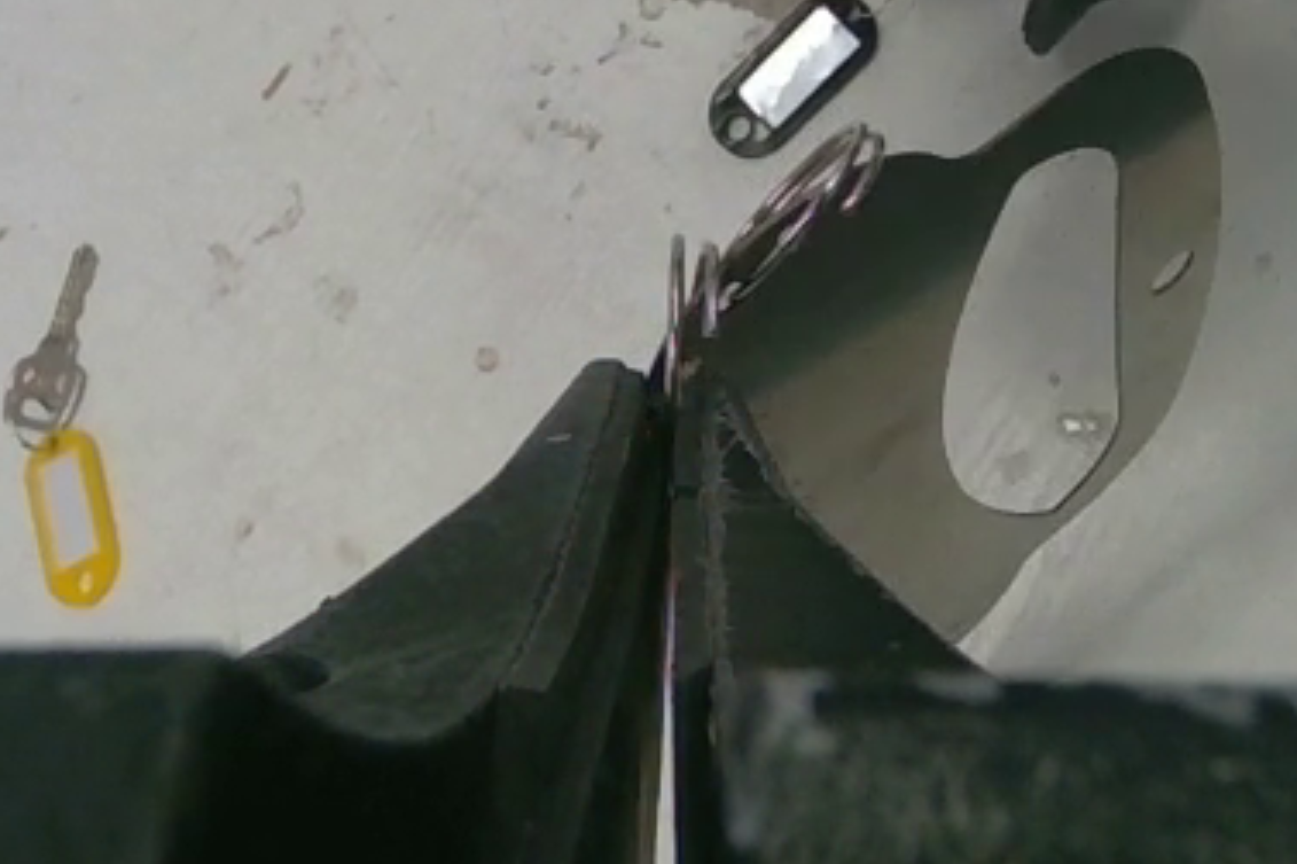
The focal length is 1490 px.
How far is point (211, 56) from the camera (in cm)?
42.7
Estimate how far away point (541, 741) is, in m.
0.069
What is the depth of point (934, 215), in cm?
16.5
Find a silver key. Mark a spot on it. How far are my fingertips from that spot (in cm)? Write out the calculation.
Where the fingertips would meet: pixel (666, 397), depth ~ 14.9 cm
Silver key: pixel (53, 380), depth ~ 41.1 cm
Forward = object depth - fingertip depth = 41.1 - 14.9 = 26.2 cm
Right of the fingertips ~ -17.9 cm
Down from the fingertips ~ 2.5 cm
Straight-line distance = sqrt(forward**2 + right**2 + down**2) = sqrt(26.2**2 + (-17.9)**2 + 2.5**2) = 31.8 cm
